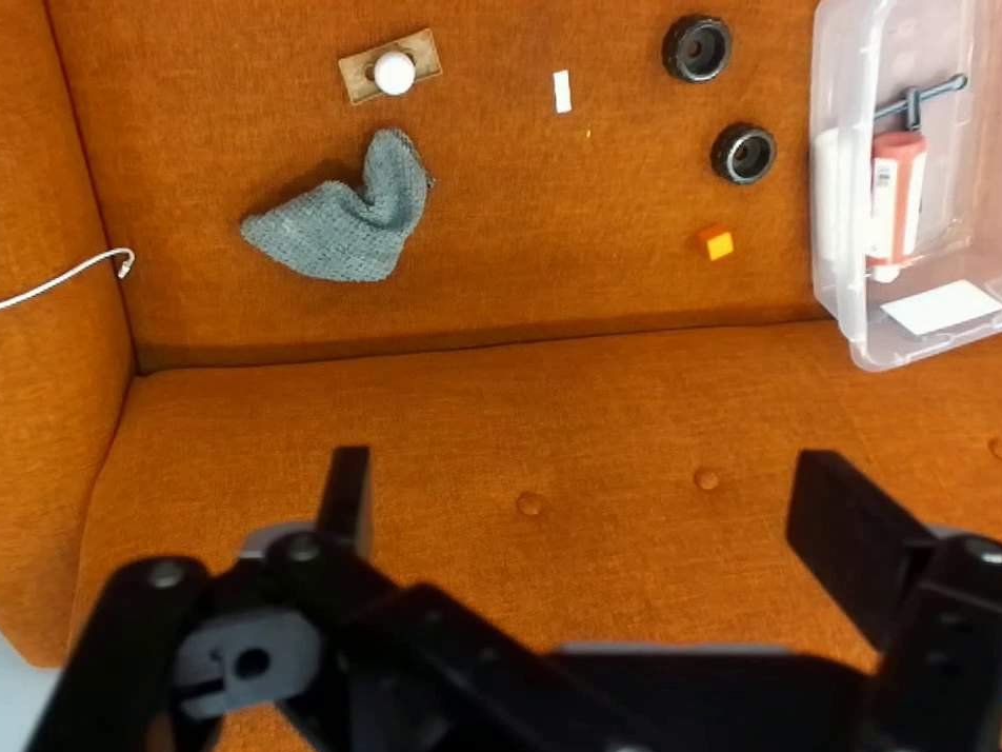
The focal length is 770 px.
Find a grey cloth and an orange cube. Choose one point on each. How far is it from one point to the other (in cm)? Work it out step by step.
Grey cloth: at (359, 216), depth: about 72.7 cm
Orange cube: at (719, 243), depth: about 85.8 cm
Offset across the image: about 38.6 cm
Depth offset = 85.8 - 72.7 = 13.1 cm
Total distance = sqrt(offset across the image^2 + depth offset^2) = sqrt(38.6^2 + 13.1^2) = 40.8 cm
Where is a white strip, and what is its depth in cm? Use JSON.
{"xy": [561, 92], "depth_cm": 76.0}
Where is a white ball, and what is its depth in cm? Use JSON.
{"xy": [394, 73], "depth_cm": 70.7}
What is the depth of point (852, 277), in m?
0.844
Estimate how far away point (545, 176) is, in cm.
79.8
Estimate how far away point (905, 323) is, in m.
0.853
